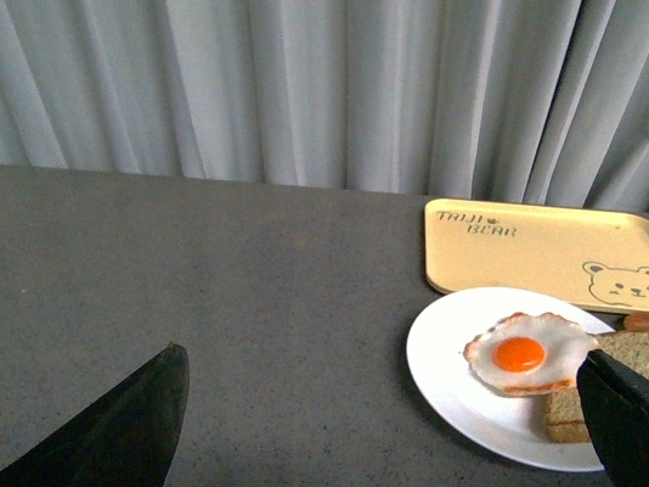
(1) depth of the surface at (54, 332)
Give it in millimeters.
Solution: 470
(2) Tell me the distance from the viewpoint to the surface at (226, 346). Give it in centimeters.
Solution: 45.2
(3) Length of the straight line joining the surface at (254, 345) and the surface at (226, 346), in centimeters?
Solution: 2.6
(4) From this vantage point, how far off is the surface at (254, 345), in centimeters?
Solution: 45.3
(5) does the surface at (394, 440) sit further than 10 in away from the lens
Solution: Yes.
